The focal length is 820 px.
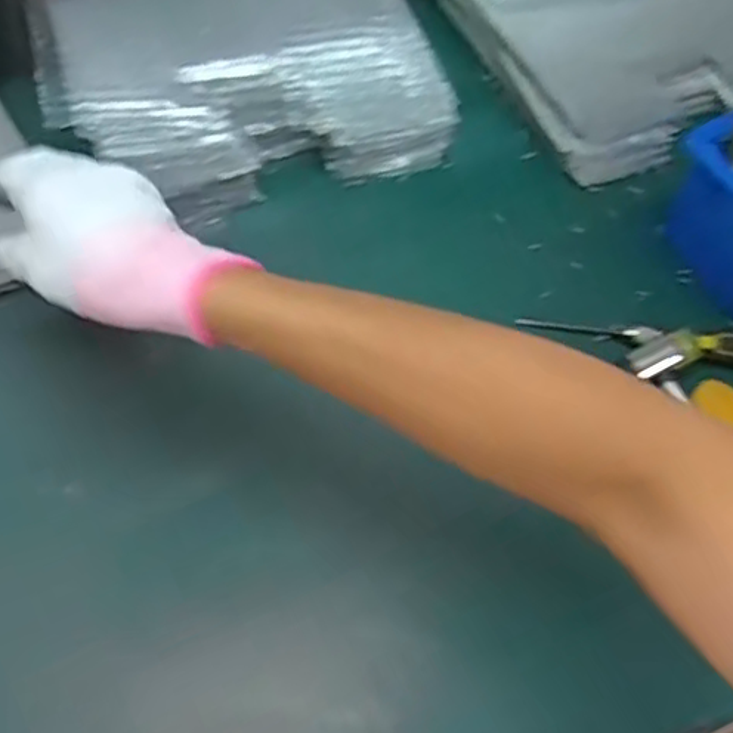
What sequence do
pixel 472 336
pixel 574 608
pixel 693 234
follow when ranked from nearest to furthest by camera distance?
pixel 472 336 < pixel 574 608 < pixel 693 234

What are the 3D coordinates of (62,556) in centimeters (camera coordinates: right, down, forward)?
(-19.0, 11.9, 49.5)

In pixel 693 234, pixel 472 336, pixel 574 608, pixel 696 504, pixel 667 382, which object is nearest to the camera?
pixel 696 504

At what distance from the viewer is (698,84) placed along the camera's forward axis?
0.70 meters

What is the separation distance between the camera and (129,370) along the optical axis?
53.3cm

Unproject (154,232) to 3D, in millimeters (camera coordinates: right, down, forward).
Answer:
(-105, -65, 408)

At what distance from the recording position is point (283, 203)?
0.61m

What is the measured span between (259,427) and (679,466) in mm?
298

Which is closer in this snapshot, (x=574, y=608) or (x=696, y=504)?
(x=696, y=504)

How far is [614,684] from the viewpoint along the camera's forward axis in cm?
45.5

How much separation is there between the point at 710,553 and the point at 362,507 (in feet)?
0.87

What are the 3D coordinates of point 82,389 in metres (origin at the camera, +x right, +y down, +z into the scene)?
(-0.184, 0.016, 0.524)

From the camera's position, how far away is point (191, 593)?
1.684 feet

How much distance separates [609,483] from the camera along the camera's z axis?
1.062 feet

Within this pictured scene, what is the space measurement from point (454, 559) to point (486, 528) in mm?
29

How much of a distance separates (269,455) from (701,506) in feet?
0.99

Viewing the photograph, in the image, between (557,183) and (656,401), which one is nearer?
(656,401)

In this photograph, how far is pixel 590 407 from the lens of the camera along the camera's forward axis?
0.33 m

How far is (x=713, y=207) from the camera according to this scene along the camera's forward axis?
0.57 meters

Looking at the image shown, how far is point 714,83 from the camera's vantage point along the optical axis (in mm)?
700

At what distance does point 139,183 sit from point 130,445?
7.01 inches

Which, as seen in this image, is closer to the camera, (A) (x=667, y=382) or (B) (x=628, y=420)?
(B) (x=628, y=420)

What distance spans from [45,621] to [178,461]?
0.13 metres
